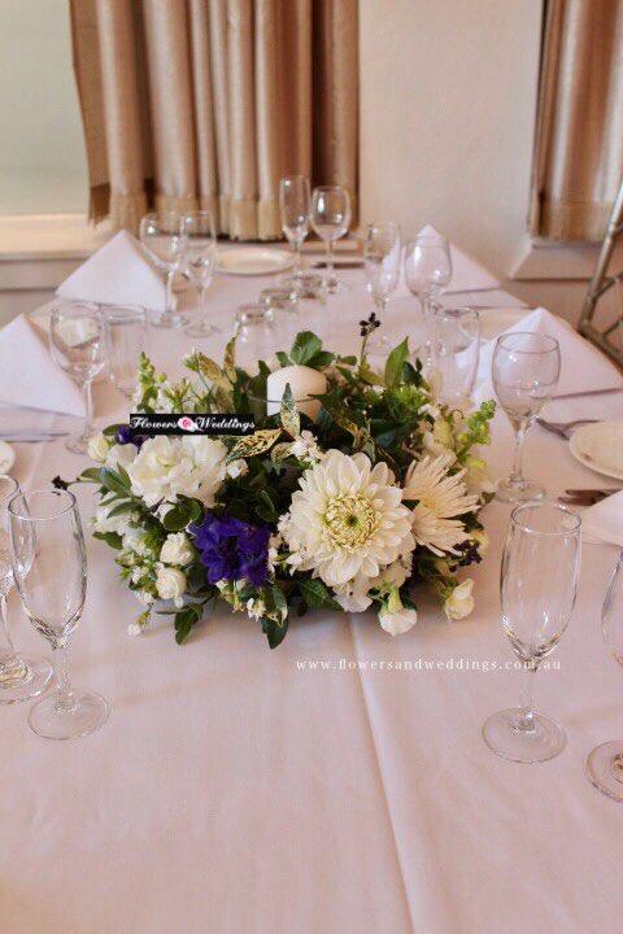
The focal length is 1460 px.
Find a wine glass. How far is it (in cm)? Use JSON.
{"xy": [53, 599], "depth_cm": 135.2}
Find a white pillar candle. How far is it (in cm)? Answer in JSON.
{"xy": [299, 389], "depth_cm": 156.1}
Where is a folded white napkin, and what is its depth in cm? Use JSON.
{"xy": [117, 276], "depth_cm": 249.2}
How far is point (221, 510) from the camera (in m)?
1.49
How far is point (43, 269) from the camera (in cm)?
325.7
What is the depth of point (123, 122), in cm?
309.4
